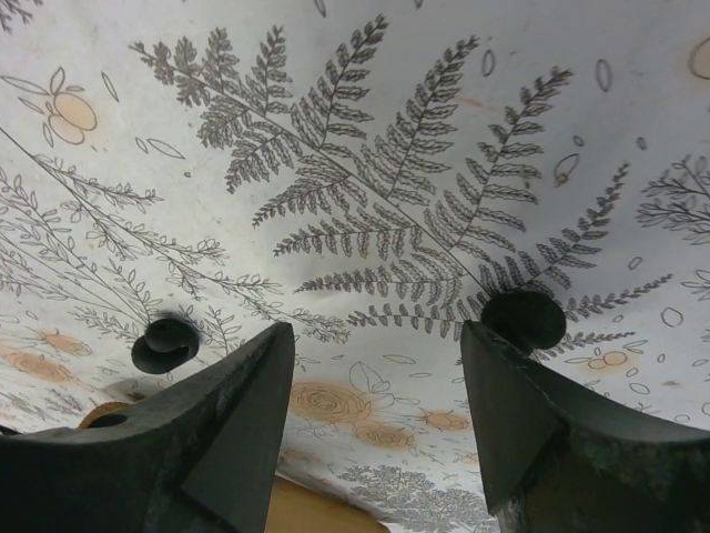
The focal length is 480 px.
[request] between pixel column 280, row 240 and pixel column 492, row 347 which is further from camera
[reply] Pixel column 280, row 240
[request] Compute the depth of pixel column 707, row 254 in camera coordinates.
[reply] Approximately 12.1 cm
[request] So how far away from us is pixel column 544, row 368 in this picture?
[reply] Approximately 10.0 cm
